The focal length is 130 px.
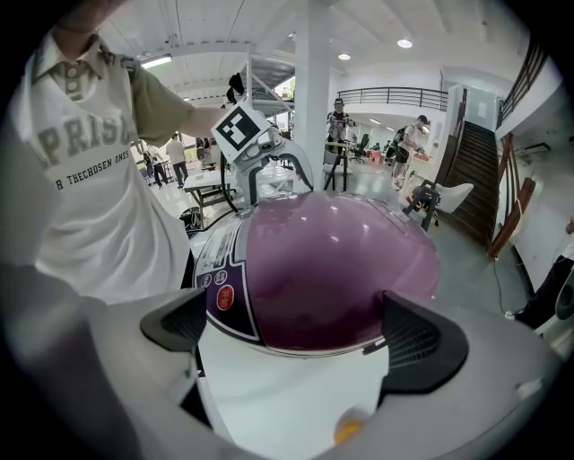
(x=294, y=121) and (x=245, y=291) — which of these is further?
(x=294, y=121)

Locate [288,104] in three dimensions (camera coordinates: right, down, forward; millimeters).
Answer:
(-29, -1206, 1069)

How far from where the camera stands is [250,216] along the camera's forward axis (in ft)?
0.648

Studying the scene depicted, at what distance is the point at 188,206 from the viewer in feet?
7.711

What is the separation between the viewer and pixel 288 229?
0.122m

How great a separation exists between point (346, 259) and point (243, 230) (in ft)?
0.427

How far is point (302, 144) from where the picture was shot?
1.170 metres

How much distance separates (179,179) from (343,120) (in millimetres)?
4348

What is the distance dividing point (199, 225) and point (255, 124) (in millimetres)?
2067

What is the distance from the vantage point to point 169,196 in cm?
284.2

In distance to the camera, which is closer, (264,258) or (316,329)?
(316,329)

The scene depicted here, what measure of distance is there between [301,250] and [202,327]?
0.104m

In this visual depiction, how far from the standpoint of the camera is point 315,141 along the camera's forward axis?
1.163m

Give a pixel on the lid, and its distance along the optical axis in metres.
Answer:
(332, 269), 0.108 metres

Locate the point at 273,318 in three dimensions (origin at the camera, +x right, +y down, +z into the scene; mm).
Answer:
(-14, 70, 90)

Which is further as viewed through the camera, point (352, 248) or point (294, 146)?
point (294, 146)

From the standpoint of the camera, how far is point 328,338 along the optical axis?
0.249 ft

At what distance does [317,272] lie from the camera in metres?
0.107
